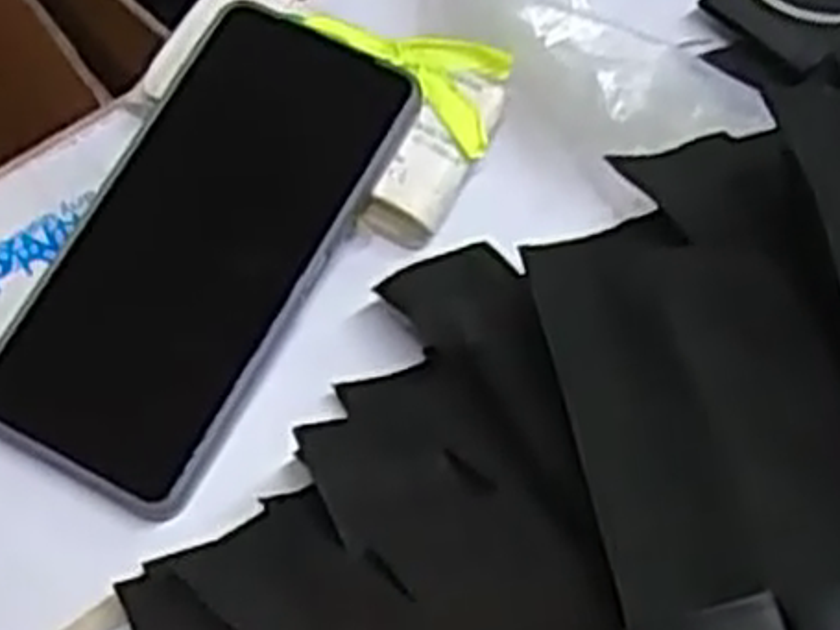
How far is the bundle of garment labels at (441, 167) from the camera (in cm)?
45.7
